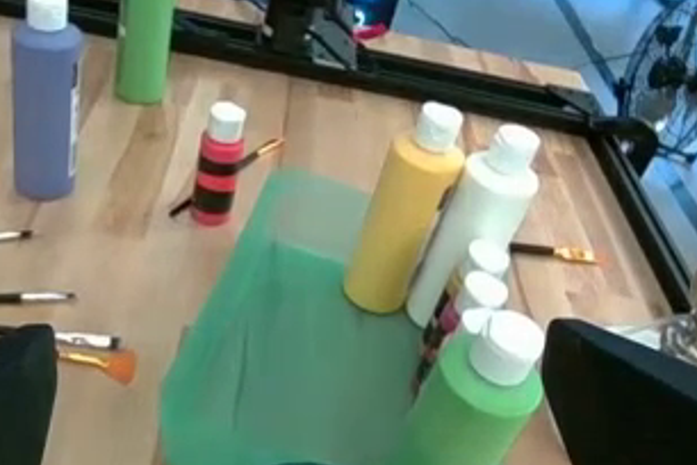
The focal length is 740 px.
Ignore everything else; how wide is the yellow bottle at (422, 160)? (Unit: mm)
about 42 mm
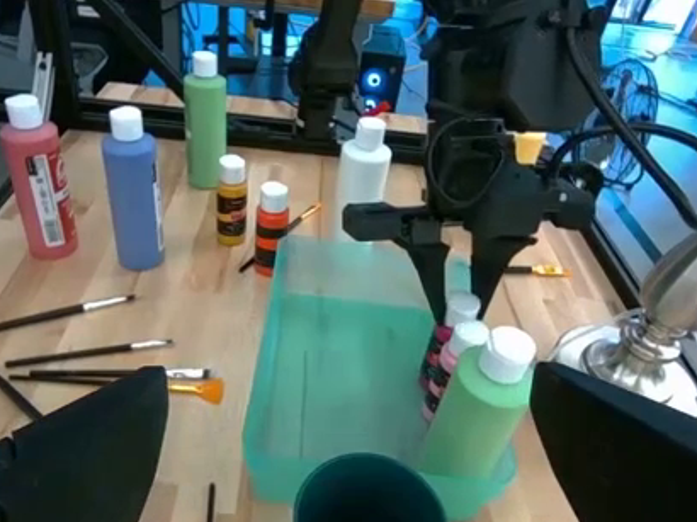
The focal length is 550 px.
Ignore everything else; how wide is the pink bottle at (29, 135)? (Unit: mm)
about 47 mm
